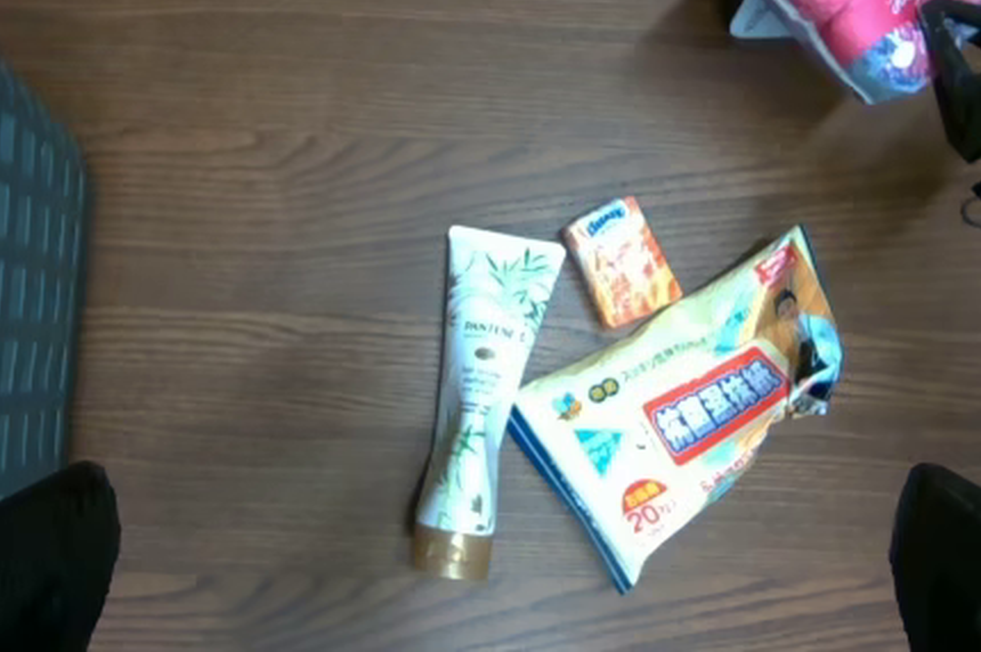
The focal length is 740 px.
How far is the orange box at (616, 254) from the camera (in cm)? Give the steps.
Actual size ≈ 7.7 cm
Endpoints: (594, 210), (647, 316)
Size in pixels = √((647 − 594)² + (316 − 210)²) = 119 px
Distance from the camera = focal length × actual size / size in pixels = 740 × 7.7 / 119 = 47.9 cm
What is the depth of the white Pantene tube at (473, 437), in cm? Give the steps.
Actual size ≈ 21.1 cm
Endpoints: (449, 577), (508, 236)
Size in pixels = √((508 − 449)² + (577 − 236)²) = 346 px
Distance from the camera = focal length × actual size / size in pixels = 740 × 21.1 / 346 = 45.1 cm
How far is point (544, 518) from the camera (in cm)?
47.7
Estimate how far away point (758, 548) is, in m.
0.485
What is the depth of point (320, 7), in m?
0.524
